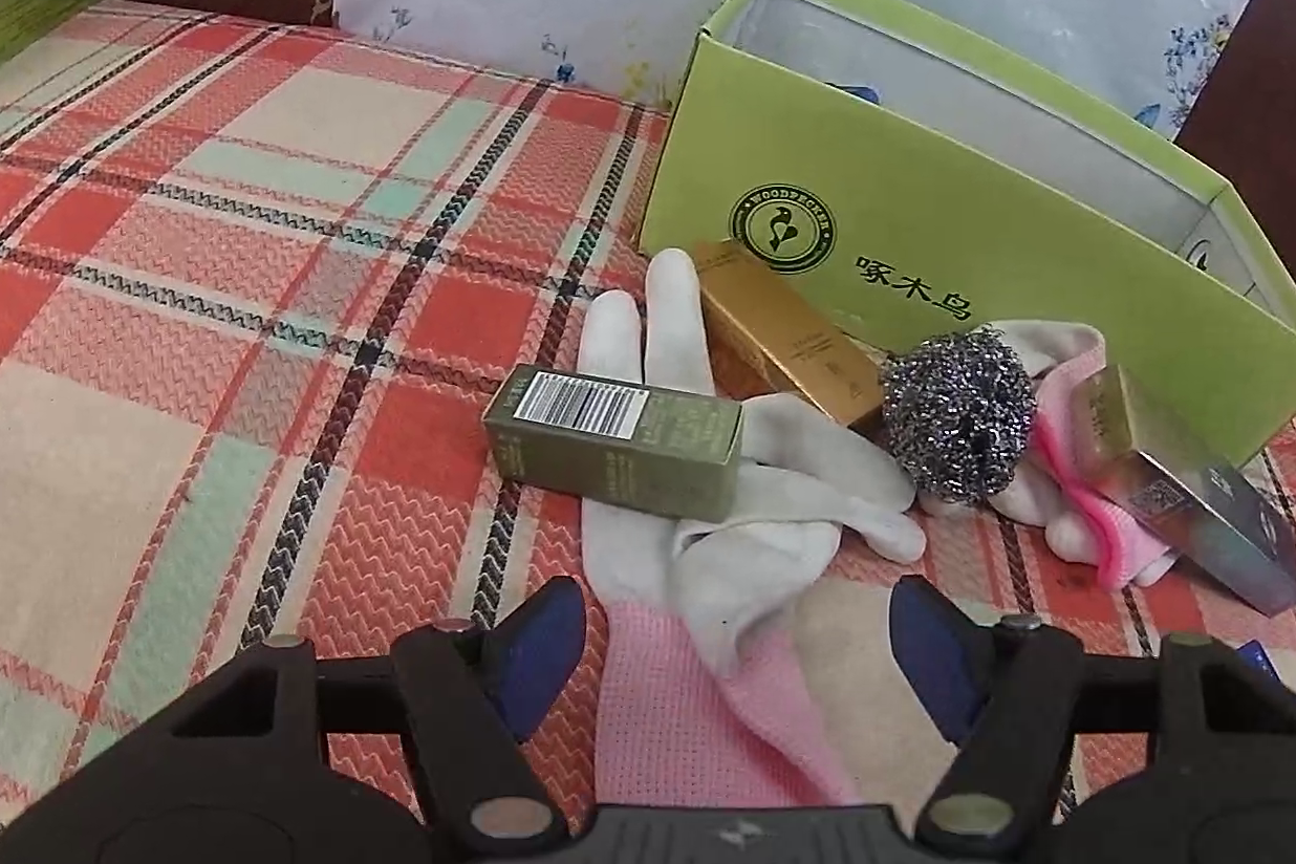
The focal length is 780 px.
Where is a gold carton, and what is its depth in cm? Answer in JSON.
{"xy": [753, 312], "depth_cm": 23.9}
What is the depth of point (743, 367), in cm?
24.0
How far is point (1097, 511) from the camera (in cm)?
23.0
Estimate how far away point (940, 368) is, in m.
0.195
